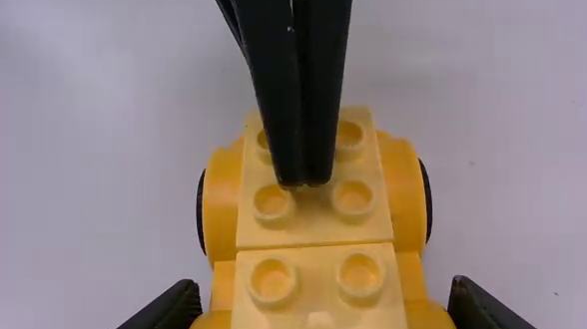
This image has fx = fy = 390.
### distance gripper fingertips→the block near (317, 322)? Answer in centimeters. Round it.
3 centimeters away.

